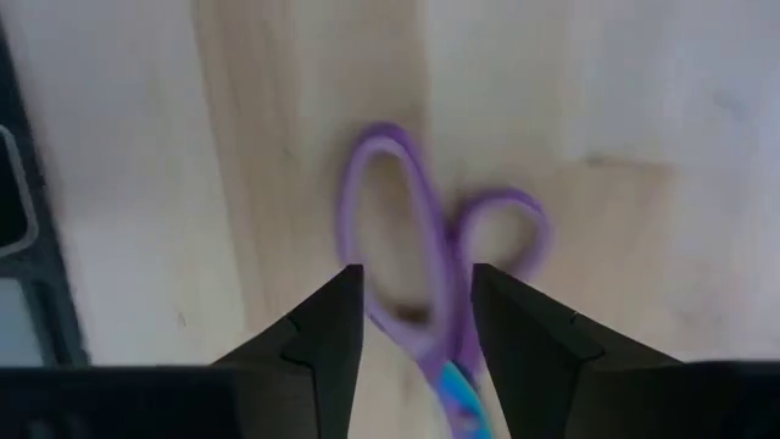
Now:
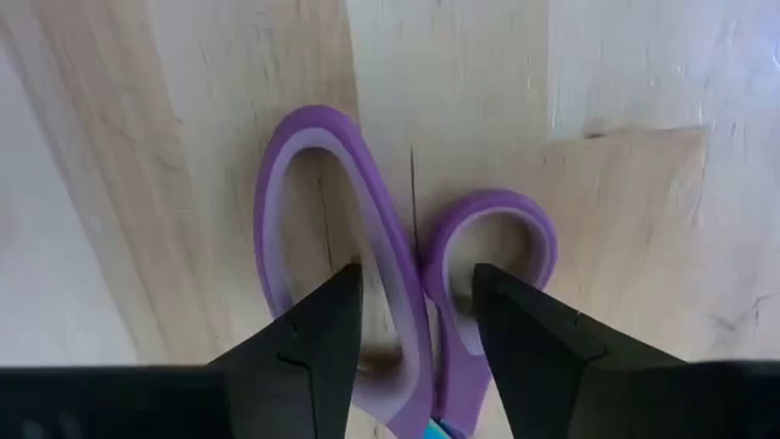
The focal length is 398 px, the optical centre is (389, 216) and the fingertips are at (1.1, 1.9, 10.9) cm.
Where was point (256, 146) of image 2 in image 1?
[346, 147]
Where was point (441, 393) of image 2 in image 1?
[459, 342]
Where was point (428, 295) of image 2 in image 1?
[457, 262]
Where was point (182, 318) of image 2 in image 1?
[278, 272]
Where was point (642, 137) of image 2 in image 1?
[629, 167]
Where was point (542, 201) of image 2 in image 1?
[550, 204]
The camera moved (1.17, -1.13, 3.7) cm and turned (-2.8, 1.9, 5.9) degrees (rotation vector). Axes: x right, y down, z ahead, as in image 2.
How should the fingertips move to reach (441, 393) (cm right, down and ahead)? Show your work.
Same point in image 1: (459, 342)
Lens distortion: small
With the camera's turn undone = (459, 342) rotated by (2.8, -1.9, -5.9) degrees = (456, 313)
Parallax in y = 313 - 393 = -80 px
Pixels from centre = 313 - 216 = 97 px
Depth = (focal length * move down - pixels from centre * move ahead) / parallax = (398 * (-1.13) - 97 * 3.7) / (-80) = (-449.74 - 358.9) / (-80) = -808.64 / (-80) = 10.1 cm
Right of the camera = (x - centre x) * depth / focal length = (441 - 389) * 10.1 / 398 = 1.3 cm
Down from the camera = (y - centre y) * depth / focal length = (393 - 216) * 10.1 / 398 = 4.5 cm
Offset = (right, down, depth) - fingertips = (1.3, 4.5, 10.1) - (1.1, 1.9, 10.9) = (0.2, 2.6, -0.8) cm
Between the fingers? no
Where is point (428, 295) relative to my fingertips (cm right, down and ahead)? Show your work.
Same point in image 1: (457, 262)
Lens distortion: small
With the camera's turn undone = (457, 262) rotated by (2.8, -1.9, -5.9) degrees = (447, 236)
Parallax in y = 236 - 295 = -59 px
Pixels from centre = 236 - 216 = 20 px
Depth = (focal length * move down - pixels from centre * move ahead) / parallax = (398 * (-1.13) - 20 * 3.7) / (-59) = (-449.74 - 74) / (-59) = -523.74 / (-59) = 8.9 cm
Right of the camera = (x - centre x) * depth / focal length = (428 - 389) * 8.9 / 398 = 0.9 cm
Down from the camera = (y - centre y) * depth / focal length = (295 - 216) * 8.9 / 398 = 1.8 cm
Offset = (right, down, depth) - fingertips = (0.9, 1.8, 8.9) - (1.1, 1.9, 10.9) = (-0.2, -0.1, -2.0) cm
Between the fingers? yes
